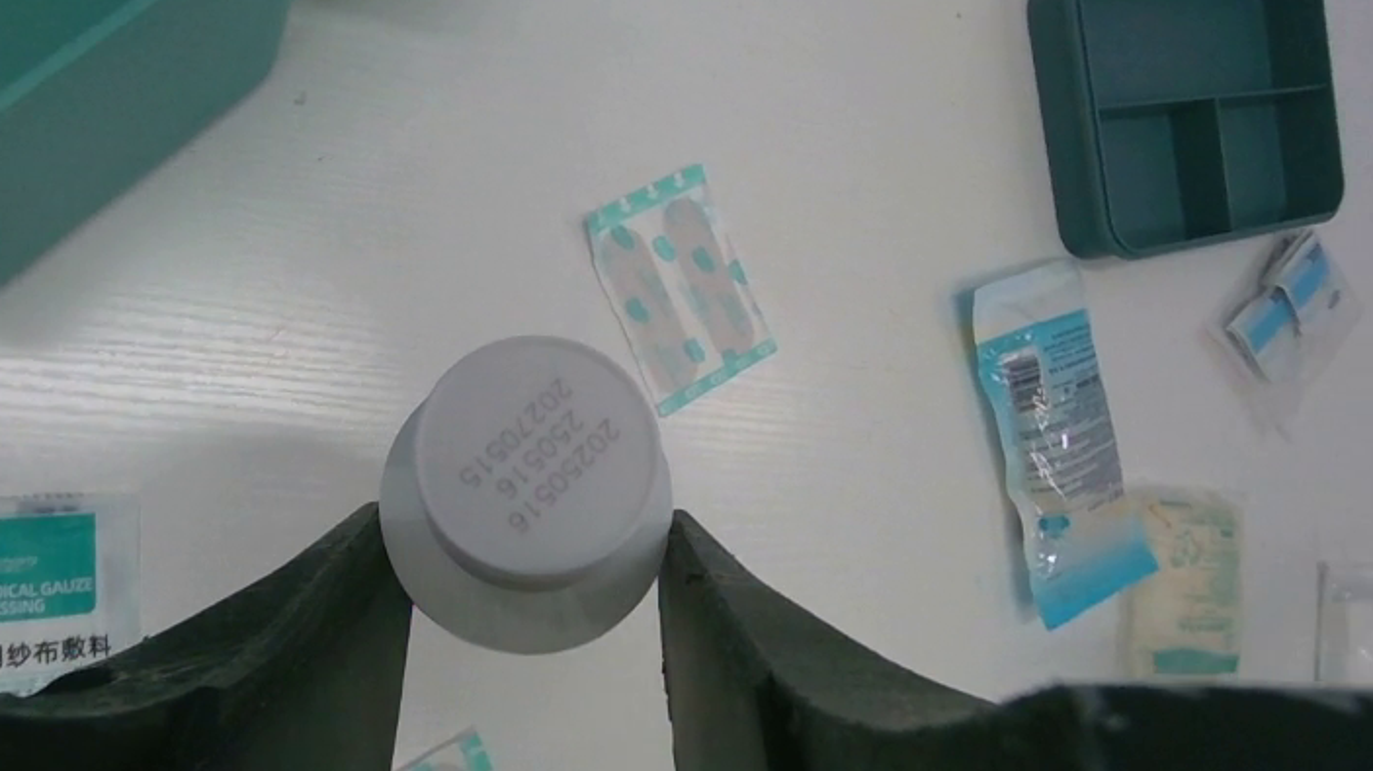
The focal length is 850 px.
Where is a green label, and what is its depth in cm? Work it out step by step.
Position in the image: (28, 553)
Endpoints: (27, 516), (32, 617)
Apparent size = √((32 - 27)² + (617 - 516)²) = 101 px
True size ≈ 3.2 cm
Depth = focal length · true size / apparent size = 850 · 3.2 / 101 = 26.9 cm
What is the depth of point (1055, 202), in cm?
44.0
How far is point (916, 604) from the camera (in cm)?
40.4
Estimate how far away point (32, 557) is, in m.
0.262
